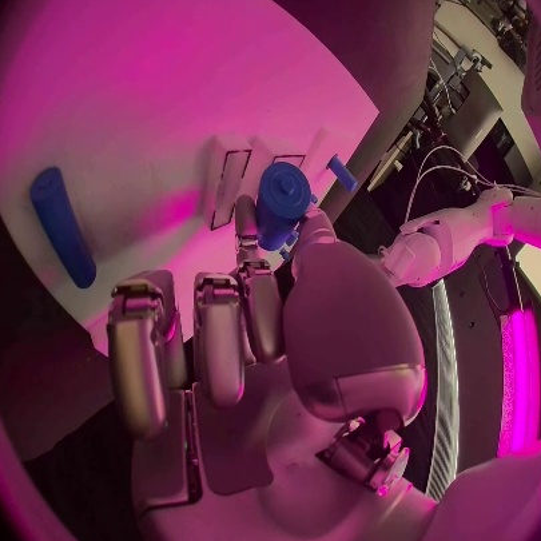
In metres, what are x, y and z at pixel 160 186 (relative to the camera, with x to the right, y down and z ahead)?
(-0.060, -0.035, 0.083)

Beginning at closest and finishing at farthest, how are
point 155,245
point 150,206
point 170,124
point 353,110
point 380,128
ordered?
1. point 170,124
2. point 150,206
3. point 155,245
4. point 353,110
5. point 380,128

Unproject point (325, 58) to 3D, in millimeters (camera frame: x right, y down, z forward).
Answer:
(36, -118, 85)

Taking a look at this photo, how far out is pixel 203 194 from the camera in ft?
0.36

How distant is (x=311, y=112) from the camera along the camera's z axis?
12.2cm

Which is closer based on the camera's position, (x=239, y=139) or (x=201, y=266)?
(x=239, y=139)

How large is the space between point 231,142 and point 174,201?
0.04 metres

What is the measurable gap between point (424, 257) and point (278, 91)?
34.4cm

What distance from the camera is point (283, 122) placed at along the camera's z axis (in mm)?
112

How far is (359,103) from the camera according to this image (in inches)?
6.17

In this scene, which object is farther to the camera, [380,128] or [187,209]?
[380,128]

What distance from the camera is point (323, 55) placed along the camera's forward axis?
3.26 inches

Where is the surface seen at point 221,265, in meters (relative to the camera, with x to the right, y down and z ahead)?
(-0.059, -0.005, 0.211)

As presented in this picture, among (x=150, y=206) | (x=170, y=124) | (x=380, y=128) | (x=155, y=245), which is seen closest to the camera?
(x=170, y=124)

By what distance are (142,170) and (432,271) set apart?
1.411 feet

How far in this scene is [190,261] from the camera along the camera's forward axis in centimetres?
15.7

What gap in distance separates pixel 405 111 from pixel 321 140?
41.8 cm

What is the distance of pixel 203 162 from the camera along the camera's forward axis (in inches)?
3.67

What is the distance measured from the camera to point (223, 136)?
0.09 m

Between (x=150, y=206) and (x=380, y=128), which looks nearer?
(x=150, y=206)

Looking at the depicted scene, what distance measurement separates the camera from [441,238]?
0.26 metres

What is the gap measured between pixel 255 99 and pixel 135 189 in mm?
76

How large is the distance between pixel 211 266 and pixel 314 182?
0.495 feet
